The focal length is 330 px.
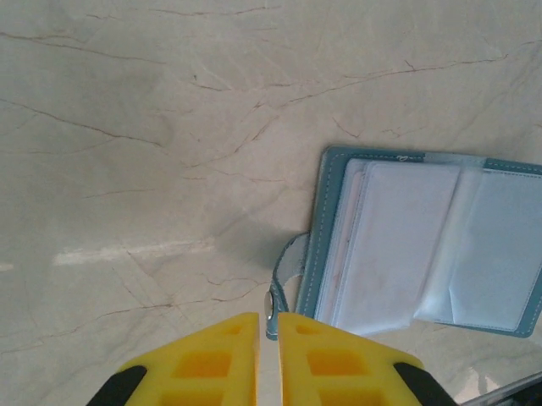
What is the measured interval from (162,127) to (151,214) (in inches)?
1.28

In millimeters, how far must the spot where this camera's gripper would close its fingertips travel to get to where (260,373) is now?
99

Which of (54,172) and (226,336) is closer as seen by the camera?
(226,336)

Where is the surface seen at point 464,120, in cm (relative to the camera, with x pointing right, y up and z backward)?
(10.3, 4.3, -17.1)

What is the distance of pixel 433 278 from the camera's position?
0.621ft

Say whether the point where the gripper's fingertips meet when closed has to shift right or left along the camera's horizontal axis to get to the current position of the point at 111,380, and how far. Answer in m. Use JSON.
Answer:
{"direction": "left", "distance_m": 0.029}

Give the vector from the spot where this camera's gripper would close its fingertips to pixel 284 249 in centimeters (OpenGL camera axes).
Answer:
(0.8, 1.4, -5.8)

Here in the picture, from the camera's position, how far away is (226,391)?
57 mm

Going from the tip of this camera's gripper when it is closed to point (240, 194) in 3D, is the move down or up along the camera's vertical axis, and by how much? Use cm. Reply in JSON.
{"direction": "up", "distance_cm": 3.9}

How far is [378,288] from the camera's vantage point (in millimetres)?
170

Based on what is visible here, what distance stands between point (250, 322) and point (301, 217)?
75mm

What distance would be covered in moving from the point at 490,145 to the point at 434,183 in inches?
2.24

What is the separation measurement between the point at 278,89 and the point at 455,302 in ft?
0.530

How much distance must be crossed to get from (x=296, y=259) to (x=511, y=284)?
133 millimetres

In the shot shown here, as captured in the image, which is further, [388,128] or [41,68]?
[388,128]

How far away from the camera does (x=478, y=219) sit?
18.0cm

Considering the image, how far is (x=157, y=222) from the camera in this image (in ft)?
0.412

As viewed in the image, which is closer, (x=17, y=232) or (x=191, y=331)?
(x=17, y=232)

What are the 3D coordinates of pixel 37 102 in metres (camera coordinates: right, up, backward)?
(-0.068, 0.030, -0.098)

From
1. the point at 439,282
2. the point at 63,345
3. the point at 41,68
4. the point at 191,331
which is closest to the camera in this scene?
the point at 41,68

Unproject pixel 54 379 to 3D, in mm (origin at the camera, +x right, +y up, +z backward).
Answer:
(-84, -70, -130)

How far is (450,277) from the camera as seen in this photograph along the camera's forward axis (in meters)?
0.190

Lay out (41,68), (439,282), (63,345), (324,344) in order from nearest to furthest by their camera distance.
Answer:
(324,344), (41,68), (63,345), (439,282)

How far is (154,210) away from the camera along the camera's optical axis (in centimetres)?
12.3

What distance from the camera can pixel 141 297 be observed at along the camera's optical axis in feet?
0.437

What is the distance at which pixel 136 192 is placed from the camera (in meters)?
0.119

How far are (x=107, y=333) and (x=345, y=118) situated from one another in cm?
13.3
